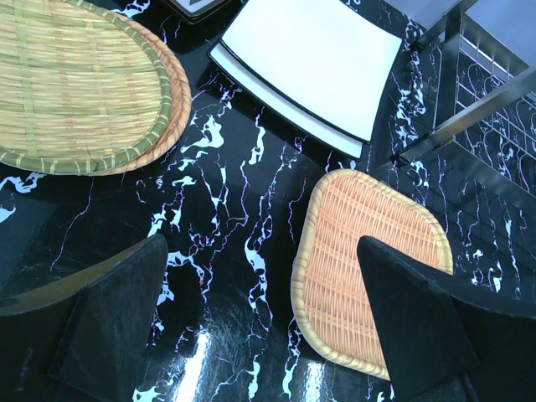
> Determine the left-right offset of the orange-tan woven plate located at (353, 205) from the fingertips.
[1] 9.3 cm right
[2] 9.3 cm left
1
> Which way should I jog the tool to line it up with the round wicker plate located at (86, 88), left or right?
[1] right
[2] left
2
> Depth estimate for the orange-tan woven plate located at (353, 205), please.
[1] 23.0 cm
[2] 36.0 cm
2
